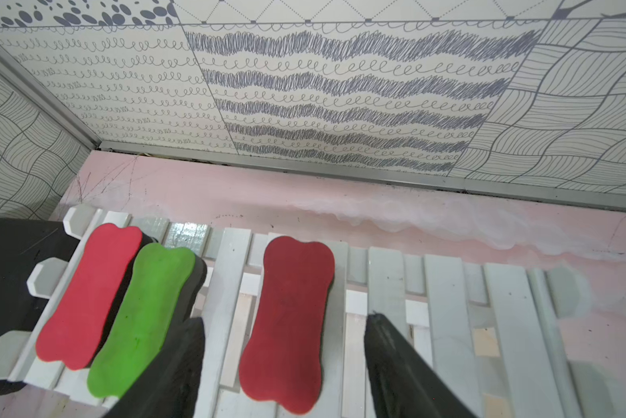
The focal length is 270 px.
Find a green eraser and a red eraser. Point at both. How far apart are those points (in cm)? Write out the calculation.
Green eraser: pixel (170, 272), depth ≈ 14.9 cm
Red eraser: pixel (279, 369), depth ≈ 12.5 cm
Offset across the image ≈ 7.0 cm
Depth offset = 14.9 - 12.5 = 2.4 cm
Straight-line distance = sqrt(offset across the image^2 + depth offset^2) = sqrt(7.0^2 + 2.4^2) = 7.4 cm
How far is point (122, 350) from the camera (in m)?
0.132
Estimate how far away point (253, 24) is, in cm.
33.4
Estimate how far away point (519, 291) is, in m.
0.136
